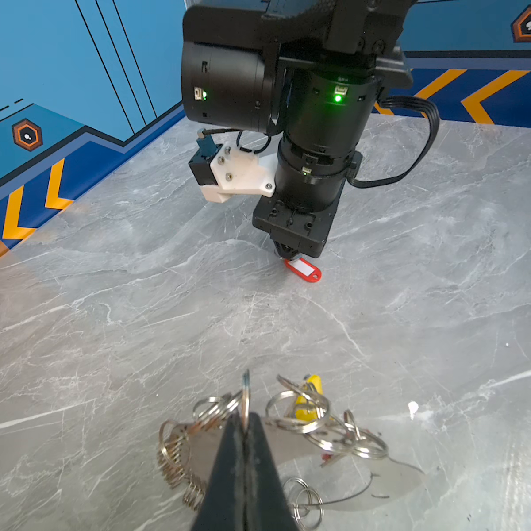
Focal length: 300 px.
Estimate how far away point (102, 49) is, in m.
0.554
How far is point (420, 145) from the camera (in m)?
0.468
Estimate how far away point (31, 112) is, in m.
0.493
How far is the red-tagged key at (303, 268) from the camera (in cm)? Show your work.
True span ≈ 3.8 cm
Opposite edges: (291, 260), (319, 279)
Apparent span = √((319 − 291)² + (279 − 260)²) = 34 px
Depth = focal length × true span / apparent span = 300 × 3.8 / 34 = 33.5 cm
